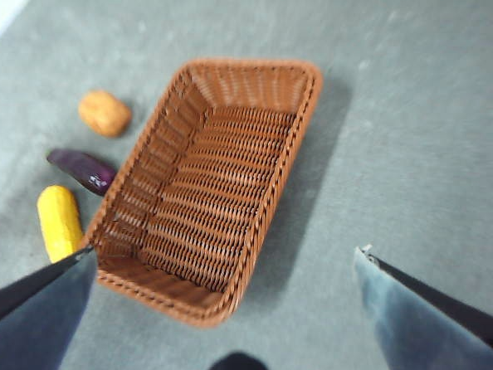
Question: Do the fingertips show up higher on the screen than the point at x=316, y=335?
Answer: Yes.

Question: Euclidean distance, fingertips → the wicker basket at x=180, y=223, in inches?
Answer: 11.8in in a straight line.

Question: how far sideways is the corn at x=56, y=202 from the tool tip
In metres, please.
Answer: Around 0.226m left.

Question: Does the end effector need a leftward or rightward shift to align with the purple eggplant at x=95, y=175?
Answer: Left, no doubt.

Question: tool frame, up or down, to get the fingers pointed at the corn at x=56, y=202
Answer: It's down in the gripper's frame.

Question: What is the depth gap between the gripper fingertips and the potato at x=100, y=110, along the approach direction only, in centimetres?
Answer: 40.2cm or so.

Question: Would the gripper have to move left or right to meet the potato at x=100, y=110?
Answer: The potato at x=100, y=110? left.

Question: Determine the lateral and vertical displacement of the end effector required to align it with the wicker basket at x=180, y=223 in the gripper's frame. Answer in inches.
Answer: Go 2.4in left and 4.9in down.

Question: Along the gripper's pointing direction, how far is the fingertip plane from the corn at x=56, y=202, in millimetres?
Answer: Something like 326mm.

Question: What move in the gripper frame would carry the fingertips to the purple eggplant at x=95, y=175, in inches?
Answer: Go 6.9in left, 3.6in down and 13.3in forward.

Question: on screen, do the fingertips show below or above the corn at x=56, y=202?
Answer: In the photo, the fingertips are below the corn at x=56, y=202.

